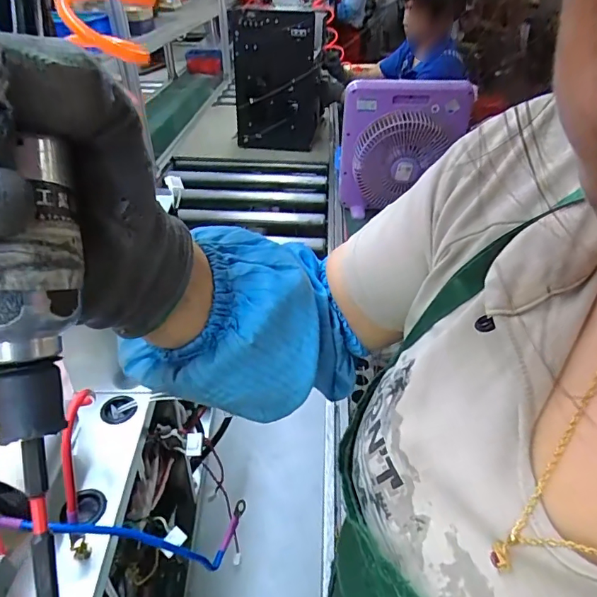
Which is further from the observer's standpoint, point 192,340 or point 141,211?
point 192,340

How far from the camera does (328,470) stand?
2.330 ft

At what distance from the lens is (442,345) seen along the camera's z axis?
232 mm

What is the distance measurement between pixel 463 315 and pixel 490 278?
0.034m

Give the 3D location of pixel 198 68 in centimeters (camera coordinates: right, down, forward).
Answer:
(-55.2, -127.0, 253.3)

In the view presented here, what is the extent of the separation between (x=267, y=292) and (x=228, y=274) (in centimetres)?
2.4

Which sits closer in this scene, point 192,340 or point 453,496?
point 453,496

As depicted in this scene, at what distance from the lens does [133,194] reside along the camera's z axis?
175 millimetres

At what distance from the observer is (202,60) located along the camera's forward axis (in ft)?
8.558

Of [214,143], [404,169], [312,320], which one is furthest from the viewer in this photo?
[214,143]

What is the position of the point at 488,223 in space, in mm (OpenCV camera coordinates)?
(97, -38, 234)

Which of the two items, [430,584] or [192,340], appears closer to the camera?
[430,584]

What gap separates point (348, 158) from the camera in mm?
1243

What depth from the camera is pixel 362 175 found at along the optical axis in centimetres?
122.7

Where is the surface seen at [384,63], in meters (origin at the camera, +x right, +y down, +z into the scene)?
(0.392, -1.073, 2.095)

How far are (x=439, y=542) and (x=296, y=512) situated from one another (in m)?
0.490

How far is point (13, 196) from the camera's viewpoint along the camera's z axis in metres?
0.124

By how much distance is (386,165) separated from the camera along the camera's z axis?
1199mm

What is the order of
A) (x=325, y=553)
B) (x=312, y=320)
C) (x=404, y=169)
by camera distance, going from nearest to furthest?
(x=312, y=320) < (x=325, y=553) < (x=404, y=169)

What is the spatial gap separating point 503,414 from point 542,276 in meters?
0.062

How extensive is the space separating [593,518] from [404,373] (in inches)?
4.13

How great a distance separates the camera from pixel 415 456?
0.767 feet

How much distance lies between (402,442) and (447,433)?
0.028 m
